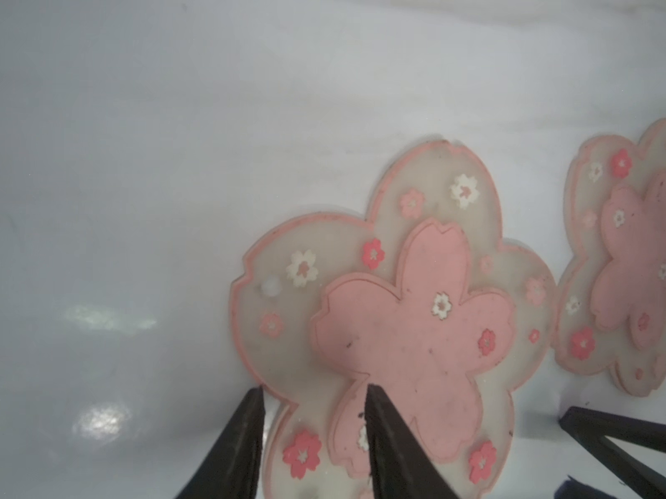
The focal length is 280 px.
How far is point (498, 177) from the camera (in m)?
0.121
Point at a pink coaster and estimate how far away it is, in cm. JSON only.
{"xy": [642, 235], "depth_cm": 15.8}
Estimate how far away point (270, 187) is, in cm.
9.2
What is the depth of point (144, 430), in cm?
8.6
